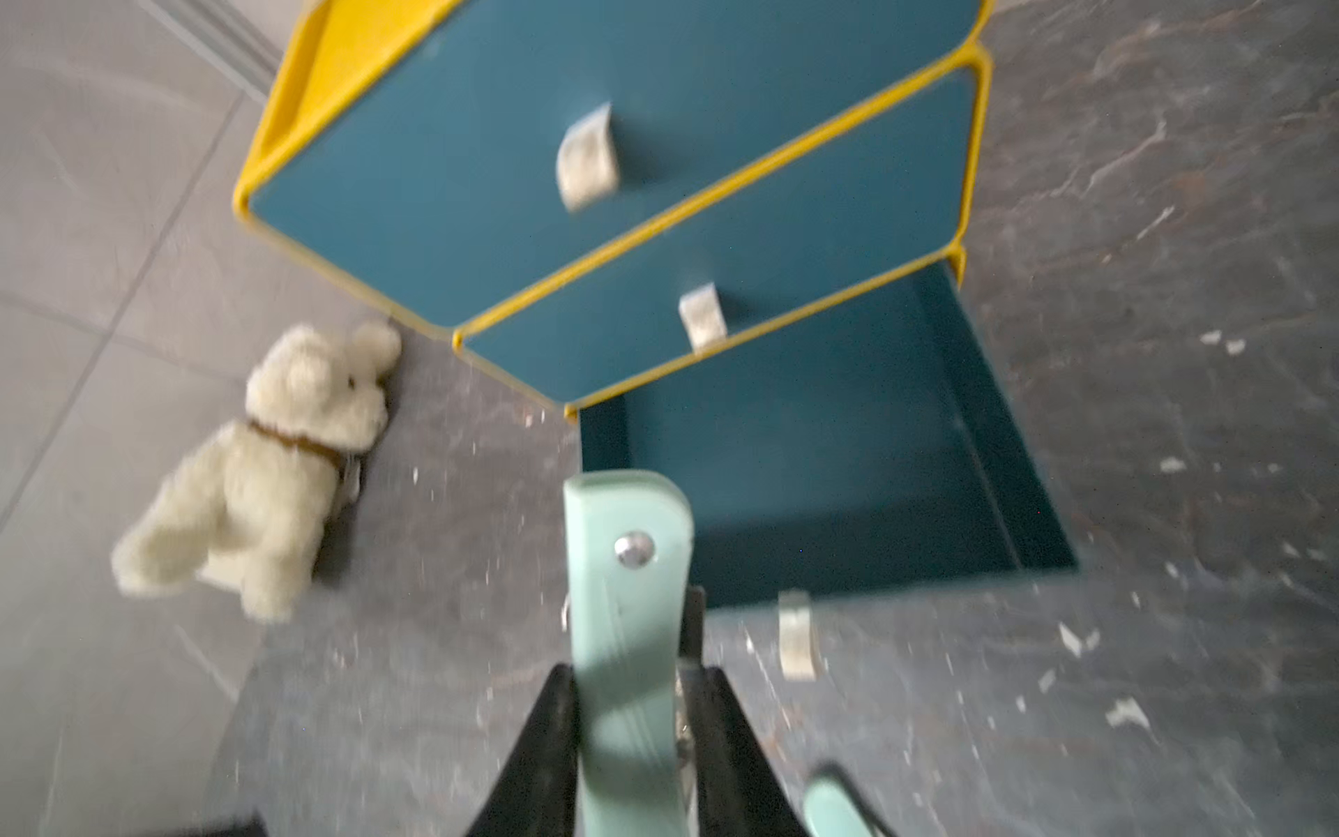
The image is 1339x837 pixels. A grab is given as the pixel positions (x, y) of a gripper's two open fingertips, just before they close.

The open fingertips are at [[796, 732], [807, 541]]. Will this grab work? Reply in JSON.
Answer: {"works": true}

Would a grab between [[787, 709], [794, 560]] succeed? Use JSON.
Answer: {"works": true}

